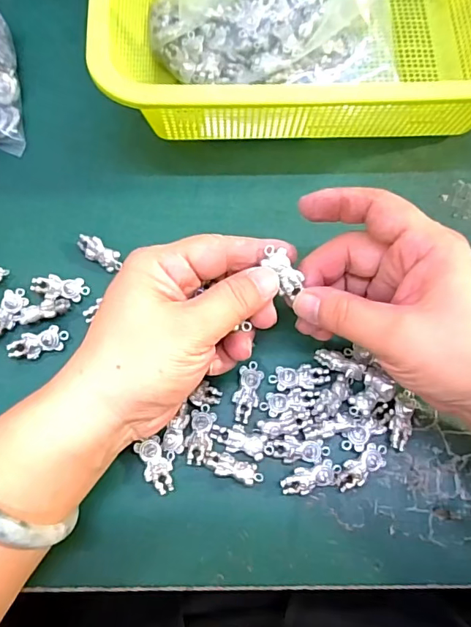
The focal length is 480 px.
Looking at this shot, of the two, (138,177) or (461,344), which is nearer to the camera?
(461,344)

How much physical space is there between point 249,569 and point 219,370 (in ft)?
0.348

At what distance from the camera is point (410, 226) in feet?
0.715

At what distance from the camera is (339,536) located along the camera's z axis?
256 mm

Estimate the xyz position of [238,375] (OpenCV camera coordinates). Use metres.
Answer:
(0.002, 0.036, 0.279)

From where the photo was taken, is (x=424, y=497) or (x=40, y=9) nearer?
(x=424, y=497)

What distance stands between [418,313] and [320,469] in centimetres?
10.4

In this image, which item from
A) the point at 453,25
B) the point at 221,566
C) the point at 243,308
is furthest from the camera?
the point at 453,25

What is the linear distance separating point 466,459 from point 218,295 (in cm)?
17.0

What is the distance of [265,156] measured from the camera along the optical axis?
0.332 meters

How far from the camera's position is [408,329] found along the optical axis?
207mm

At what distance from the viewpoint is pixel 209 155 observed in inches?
12.95

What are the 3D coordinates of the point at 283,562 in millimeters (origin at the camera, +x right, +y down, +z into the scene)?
(25, 130, 252)

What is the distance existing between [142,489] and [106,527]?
0.086 feet

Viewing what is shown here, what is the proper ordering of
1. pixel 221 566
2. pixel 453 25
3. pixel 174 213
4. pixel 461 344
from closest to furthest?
pixel 461 344, pixel 221 566, pixel 174 213, pixel 453 25

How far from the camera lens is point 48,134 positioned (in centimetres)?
33.4

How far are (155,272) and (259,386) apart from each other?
0.100m

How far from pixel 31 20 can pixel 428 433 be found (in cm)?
40.6

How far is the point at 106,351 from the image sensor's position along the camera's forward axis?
204 mm

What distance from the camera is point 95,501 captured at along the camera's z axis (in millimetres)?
260

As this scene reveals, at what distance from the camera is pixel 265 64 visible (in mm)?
311

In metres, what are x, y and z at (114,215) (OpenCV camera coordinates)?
(-0.078, -0.063, 0.313)

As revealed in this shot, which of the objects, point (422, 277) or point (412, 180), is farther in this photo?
point (412, 180)
